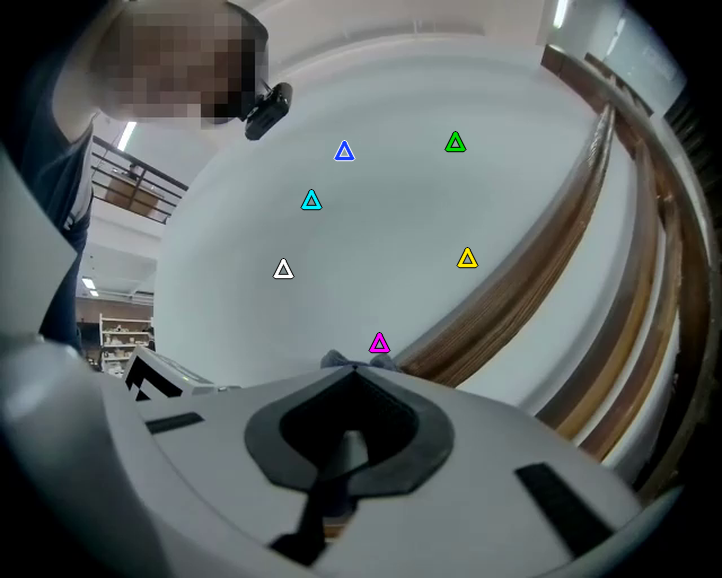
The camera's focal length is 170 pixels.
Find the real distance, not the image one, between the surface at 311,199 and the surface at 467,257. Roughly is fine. roughly 293mm
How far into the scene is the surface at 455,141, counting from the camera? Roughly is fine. Depth: 249mm.
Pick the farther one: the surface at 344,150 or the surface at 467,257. I'd go with the surface at 344,150.
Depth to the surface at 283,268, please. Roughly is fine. It's 300mm away.
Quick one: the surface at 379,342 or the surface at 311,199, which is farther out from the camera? The surface at 311,199 is more distant.
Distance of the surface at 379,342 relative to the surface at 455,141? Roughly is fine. About 396mm, straight-line.
